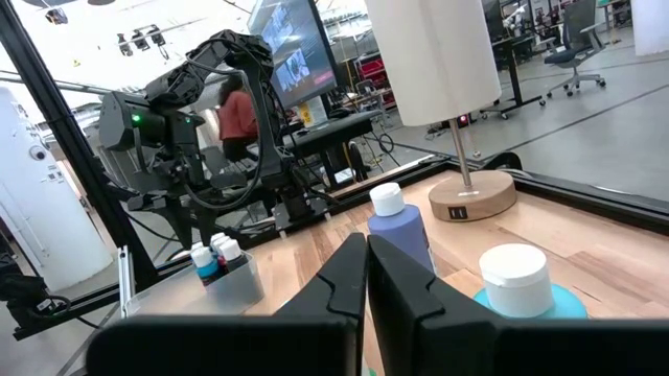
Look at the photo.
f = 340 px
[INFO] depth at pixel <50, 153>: 3172mm
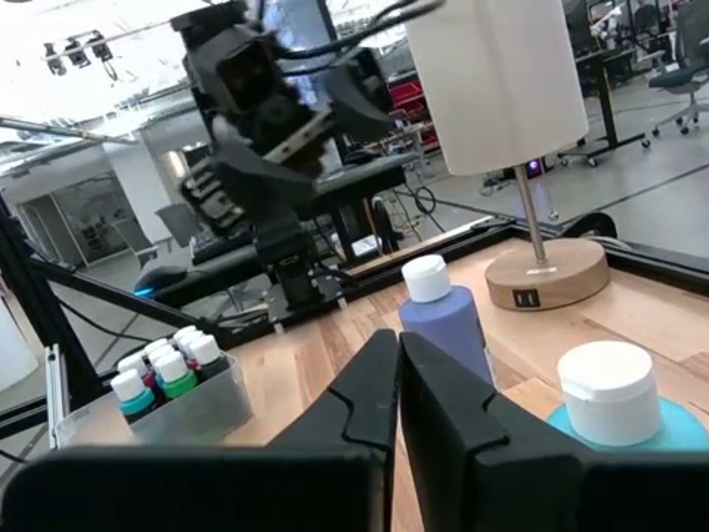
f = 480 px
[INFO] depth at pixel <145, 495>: 35mm
